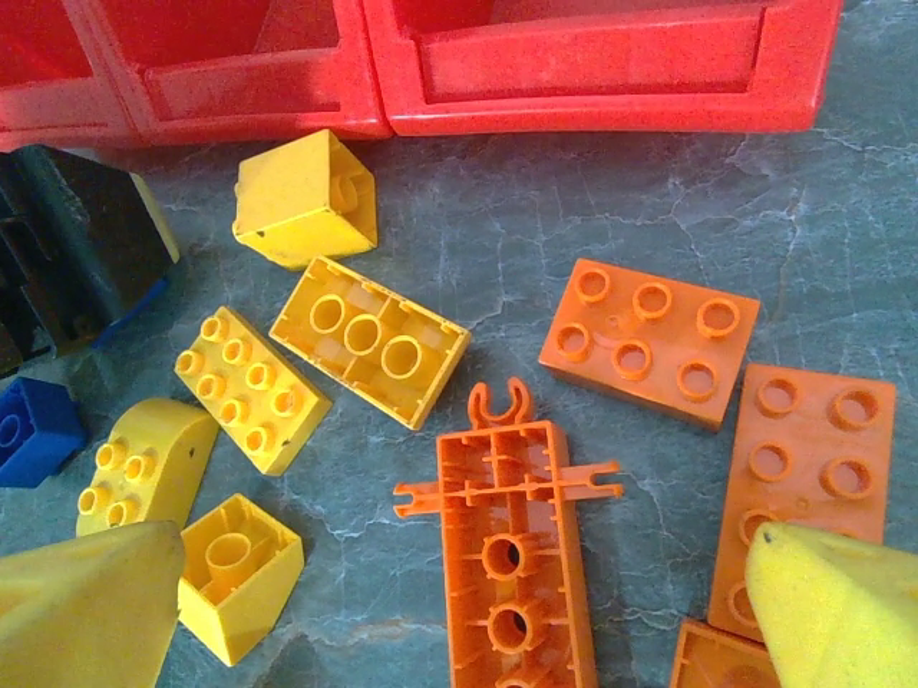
[request] If the image gets a direction arrow showing which way the gripper must move to reach the blue brick located at (43, 430), does it point right or left?
[reply] left
[request] If a printed copy of the photo were rotated by 180 degrees once, where would the orange plate located at (814, 430) be, right or left?
[reply] left
